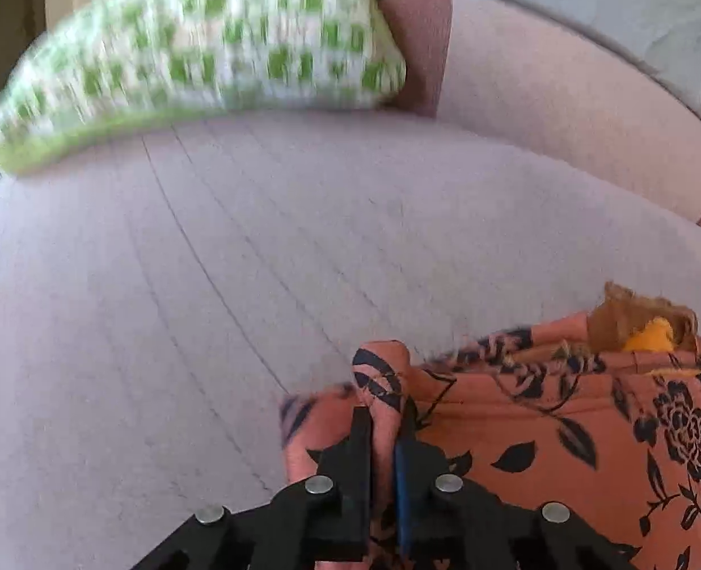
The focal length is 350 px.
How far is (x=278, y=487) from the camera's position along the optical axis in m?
0.12

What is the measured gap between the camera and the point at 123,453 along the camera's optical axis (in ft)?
0.38

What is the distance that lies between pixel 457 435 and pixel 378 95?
1.110 feet

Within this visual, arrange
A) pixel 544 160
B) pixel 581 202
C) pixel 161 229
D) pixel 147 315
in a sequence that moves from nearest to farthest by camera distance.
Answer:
pixel 147 315
pixel 161 229
pixel 581 202
pixel 544 160

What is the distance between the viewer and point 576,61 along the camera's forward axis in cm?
36.2

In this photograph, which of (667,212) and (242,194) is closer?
(242,194)

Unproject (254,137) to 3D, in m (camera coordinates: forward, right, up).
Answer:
(0.302, -0.092, 0.140)

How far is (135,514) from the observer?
100mm

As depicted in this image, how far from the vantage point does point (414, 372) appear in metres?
0.14

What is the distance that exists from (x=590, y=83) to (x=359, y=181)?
16.96 inches

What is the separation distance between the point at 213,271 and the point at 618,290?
26.1 centimetres

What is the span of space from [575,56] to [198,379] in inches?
23.68

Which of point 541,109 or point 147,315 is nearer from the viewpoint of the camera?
point 147,315

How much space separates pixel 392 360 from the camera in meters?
0.12

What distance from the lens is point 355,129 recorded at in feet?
1.10

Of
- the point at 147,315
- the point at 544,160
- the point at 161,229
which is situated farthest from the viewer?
the point at 544,160

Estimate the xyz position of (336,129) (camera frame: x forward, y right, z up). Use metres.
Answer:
(0.331, -0.016, 0.159)

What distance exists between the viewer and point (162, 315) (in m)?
0.17

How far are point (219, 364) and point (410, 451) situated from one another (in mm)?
102

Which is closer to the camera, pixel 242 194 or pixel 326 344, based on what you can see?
pixel 326 344

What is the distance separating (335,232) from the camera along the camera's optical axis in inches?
8.78

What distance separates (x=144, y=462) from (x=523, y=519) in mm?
142

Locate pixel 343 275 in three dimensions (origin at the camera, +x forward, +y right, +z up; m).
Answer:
(0.199, -0.004, 0.006)
